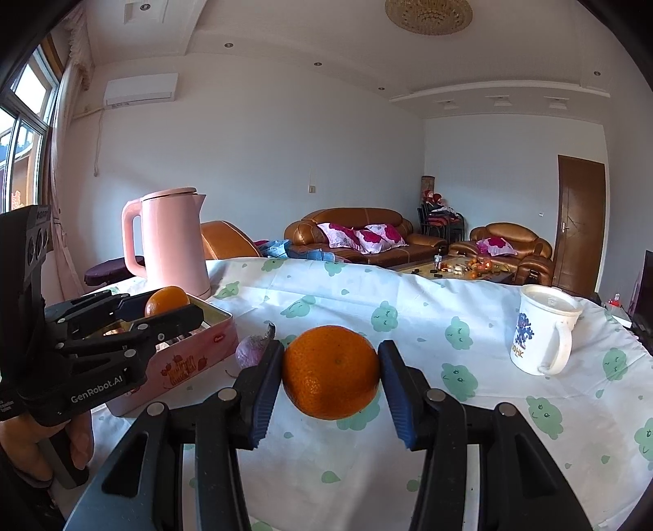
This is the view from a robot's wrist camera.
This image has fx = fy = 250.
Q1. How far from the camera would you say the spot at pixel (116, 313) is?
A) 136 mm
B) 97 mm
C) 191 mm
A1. A)

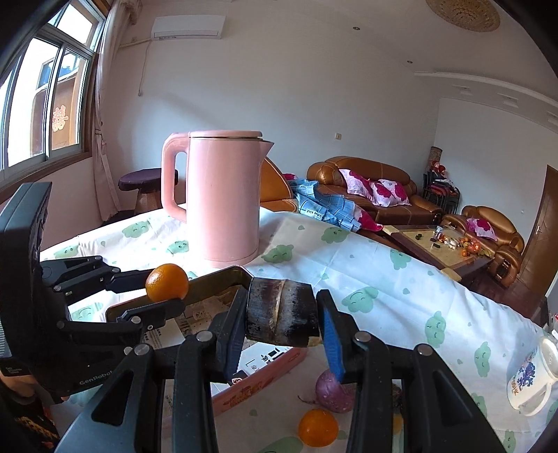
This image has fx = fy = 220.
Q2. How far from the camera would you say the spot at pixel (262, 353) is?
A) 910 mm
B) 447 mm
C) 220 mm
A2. C)

